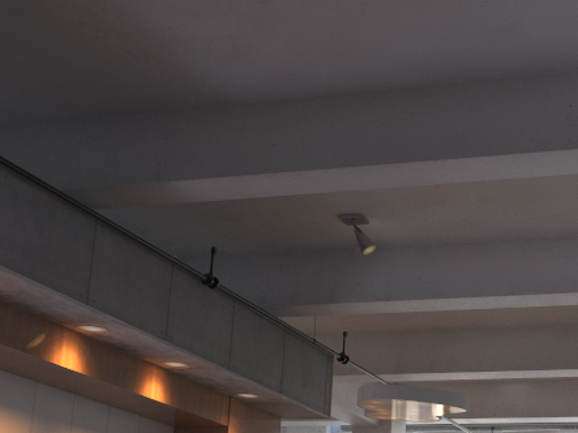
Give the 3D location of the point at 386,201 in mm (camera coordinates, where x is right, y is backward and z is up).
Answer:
(764, -9115, 120)

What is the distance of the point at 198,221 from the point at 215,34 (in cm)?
330

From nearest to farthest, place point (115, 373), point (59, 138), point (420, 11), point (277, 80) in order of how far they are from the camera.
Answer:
point (420, 11) < point (277, 80) < point (59, 138) < point (115, 373)

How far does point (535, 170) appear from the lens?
22.8ft

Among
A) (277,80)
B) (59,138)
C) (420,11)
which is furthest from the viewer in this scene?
(59,138)

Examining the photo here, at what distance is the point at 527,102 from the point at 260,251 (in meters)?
4.22

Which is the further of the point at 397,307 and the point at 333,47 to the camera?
the point at 397,307

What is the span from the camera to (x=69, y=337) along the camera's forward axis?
8.52m

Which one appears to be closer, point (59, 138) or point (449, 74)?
point (449, 74)

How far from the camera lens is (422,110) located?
711 cm

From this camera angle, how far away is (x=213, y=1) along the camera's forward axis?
21.3ft

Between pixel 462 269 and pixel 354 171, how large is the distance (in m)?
2.87

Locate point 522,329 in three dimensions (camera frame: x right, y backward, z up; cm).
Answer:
(253, -1239, -121)

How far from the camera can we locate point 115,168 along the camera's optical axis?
7.91 m

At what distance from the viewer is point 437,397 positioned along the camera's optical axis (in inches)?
395

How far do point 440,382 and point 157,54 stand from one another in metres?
9.42

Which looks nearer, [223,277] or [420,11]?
[420,11]

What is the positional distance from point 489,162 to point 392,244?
3.26 m

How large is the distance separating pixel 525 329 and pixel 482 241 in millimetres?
2900

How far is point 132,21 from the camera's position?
6.80m

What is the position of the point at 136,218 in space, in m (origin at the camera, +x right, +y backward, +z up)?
(-1.26, -10.02, -0.03)

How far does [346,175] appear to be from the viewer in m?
7.31

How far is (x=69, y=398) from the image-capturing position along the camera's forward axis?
9.38 metres
